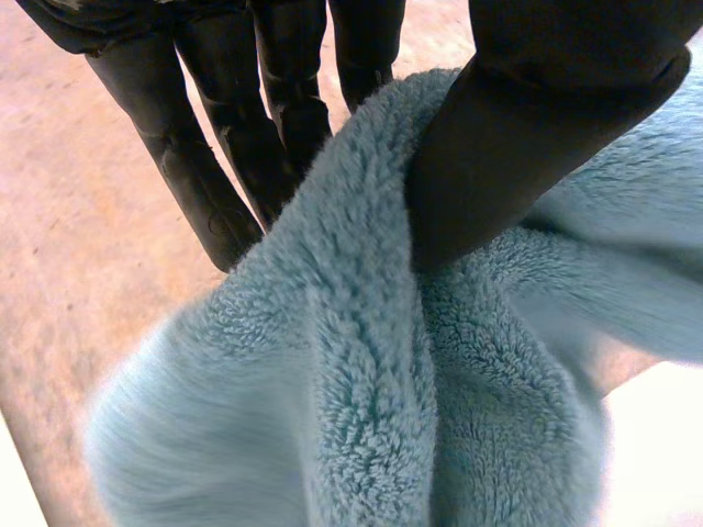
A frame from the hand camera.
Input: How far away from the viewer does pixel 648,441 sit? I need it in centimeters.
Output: It's roughly 51.4 cm from the lens.
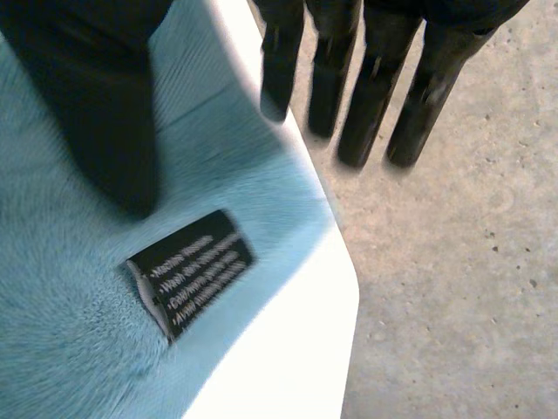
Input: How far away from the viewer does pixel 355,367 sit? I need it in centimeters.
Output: It's roughly 64.1 cm from the lens.
